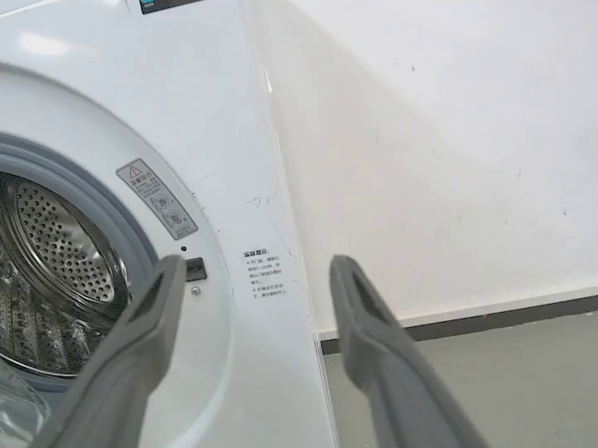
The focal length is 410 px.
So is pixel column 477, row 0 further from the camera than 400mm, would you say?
yep
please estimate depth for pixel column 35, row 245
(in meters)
approximately 0.744m
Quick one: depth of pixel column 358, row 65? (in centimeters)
approximately 80.7cm
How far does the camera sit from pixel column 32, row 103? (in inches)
approximately 12.8in
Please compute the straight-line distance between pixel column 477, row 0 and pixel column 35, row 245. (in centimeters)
approximately 96.0cm
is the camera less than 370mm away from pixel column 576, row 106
nope
